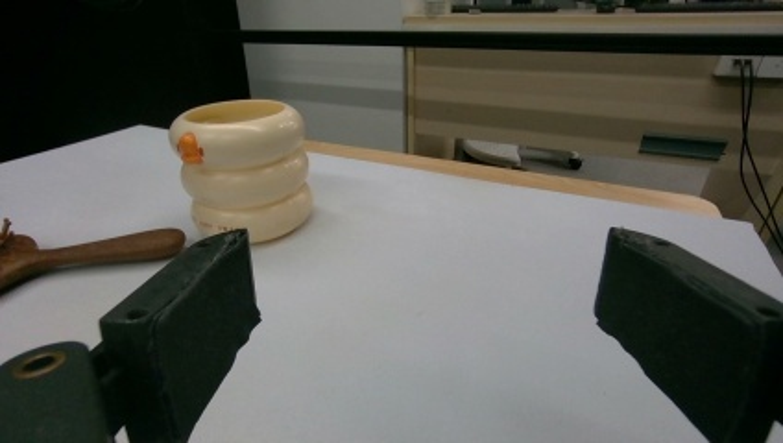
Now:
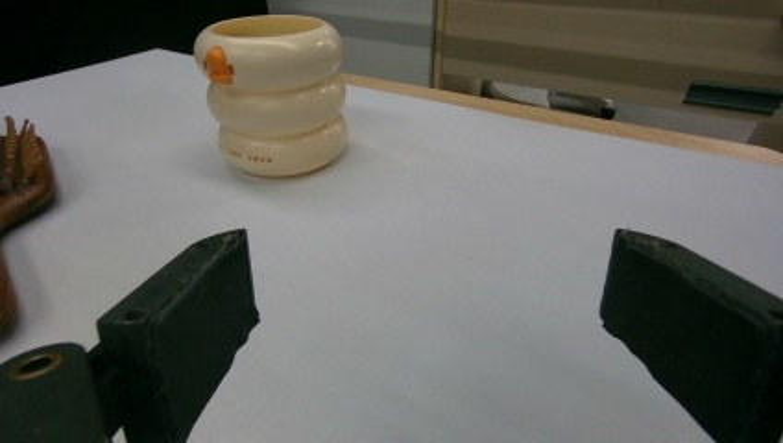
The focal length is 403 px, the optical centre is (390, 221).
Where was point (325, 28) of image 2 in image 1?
[288, 111]
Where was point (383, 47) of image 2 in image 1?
[358, 111]
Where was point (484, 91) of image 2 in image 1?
[458, 149]
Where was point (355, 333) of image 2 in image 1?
[312, 391]
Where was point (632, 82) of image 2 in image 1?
[591, 135]
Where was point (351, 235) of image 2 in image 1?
[314, 297]
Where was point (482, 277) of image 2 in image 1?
[434, 331]
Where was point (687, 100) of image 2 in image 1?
[642, 150]
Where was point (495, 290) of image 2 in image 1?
[445, 343]
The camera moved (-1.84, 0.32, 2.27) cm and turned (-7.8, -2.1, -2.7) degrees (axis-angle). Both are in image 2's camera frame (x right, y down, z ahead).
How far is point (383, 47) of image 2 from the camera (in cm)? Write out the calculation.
In image 1: (358, 111)
Lens distortion: small
Without the rotation = (358, 111) rotated by (7.8, 2.1, 2.7) degrees = (378, 49)
Parallax in x = 378 - 383 = -5 px, too small to triangulate
Depth ≈ 153.5 cm
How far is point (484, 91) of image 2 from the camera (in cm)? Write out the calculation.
In image 1: (458, 149)
Lens distortion: small
Without the rotation = (458, 149) rotated by (7.8, 2.1, 2.7) degrees = (481, 94)
Parallax in x = 481 - 484 = -3 px, too small to triangulate
Depth ≈ 202.8 cm
